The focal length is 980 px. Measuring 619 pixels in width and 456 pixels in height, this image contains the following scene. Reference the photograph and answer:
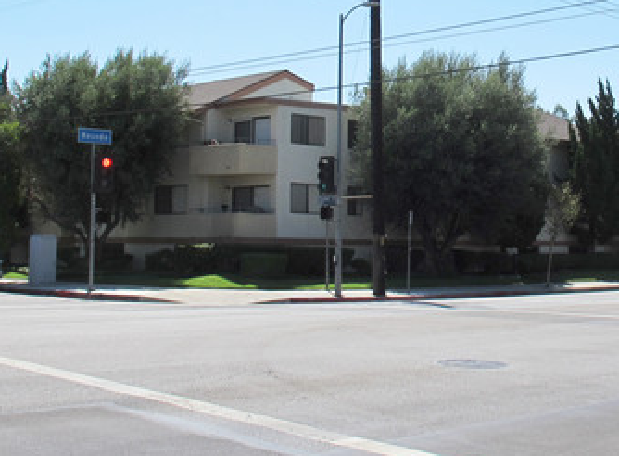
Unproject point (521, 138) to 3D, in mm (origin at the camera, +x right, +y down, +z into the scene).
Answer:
(8754, -3693, 39959)

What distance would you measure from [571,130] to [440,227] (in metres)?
12.8

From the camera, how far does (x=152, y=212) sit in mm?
45917

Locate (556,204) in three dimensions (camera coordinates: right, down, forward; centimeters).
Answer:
(1043, -96, 4093)

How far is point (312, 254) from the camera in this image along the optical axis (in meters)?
40.2

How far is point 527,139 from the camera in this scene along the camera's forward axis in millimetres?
40072

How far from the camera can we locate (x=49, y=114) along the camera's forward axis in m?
42.4

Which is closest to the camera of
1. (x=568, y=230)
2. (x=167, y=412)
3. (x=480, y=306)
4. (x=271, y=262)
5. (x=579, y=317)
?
(x=167, y=412)

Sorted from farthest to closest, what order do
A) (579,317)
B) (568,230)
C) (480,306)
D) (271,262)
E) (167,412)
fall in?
(568,230) > (271,262) > (480,306) > (579,317) > (167,412)

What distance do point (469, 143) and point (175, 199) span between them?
14.3 m

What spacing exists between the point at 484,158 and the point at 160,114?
542 inches

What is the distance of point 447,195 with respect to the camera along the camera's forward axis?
38.7 m

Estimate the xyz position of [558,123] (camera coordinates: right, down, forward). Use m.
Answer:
(14.87, -6.22, 57.57)

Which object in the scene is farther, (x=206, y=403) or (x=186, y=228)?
(x=186, y=228)

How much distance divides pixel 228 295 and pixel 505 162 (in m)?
14.0

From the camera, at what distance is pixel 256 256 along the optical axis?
127 ft

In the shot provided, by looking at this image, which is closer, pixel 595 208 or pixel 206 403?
pixel 206 403

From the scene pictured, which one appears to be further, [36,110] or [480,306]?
[36,110]

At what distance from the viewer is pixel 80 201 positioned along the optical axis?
42442mm

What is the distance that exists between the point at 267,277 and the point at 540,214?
1323 cm

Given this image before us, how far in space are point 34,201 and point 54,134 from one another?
20.5 feet

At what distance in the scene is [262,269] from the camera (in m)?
38.4

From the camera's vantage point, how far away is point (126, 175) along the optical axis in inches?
1631
